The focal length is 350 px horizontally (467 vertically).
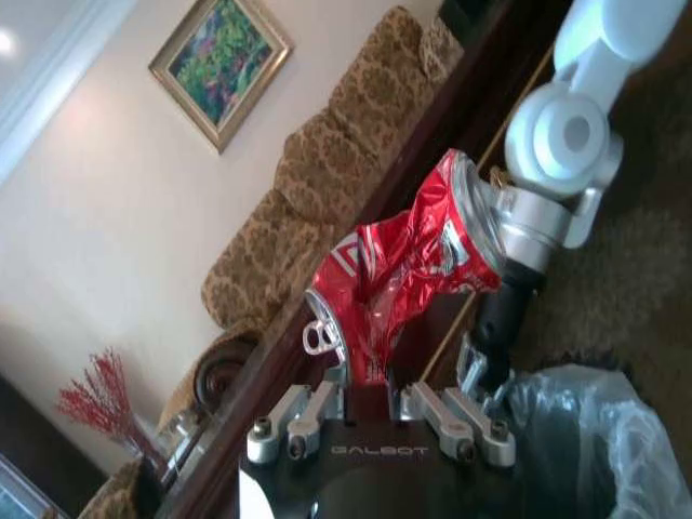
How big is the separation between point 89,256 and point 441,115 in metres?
2.629

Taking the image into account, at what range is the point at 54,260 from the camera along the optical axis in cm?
232.5

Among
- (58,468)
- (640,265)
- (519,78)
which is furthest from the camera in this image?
(58,468)

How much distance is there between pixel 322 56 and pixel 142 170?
1350mm

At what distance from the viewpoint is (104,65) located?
2318 mm

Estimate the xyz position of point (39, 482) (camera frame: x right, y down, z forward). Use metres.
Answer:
(-1.776, 0.938, 2.013)

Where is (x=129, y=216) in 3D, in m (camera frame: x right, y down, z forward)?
(-1.484, -0.239, 2.357)

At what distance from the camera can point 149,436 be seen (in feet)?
7.877

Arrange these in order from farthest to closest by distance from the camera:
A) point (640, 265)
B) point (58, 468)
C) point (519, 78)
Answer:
point (58, 468)
point (640, 265)
point (519, 78)

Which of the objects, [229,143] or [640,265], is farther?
[229,143]

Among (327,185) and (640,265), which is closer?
(640,265)

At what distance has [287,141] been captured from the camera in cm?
227.8

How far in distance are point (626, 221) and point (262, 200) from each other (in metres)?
1.927

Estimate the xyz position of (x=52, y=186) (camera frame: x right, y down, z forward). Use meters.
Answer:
(-1.964, -0.385, 2.313)

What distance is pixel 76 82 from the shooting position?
2306 mm

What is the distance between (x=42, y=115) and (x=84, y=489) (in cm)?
182.1

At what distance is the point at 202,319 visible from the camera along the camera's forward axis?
7.919 ft

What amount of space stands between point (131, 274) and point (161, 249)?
237 millimetres

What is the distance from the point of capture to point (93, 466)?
2354 millimetres

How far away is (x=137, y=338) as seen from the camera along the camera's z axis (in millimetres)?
2387

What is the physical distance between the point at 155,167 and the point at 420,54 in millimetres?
1835

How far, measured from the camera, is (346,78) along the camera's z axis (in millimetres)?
2240

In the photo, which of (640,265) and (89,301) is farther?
(89,301)
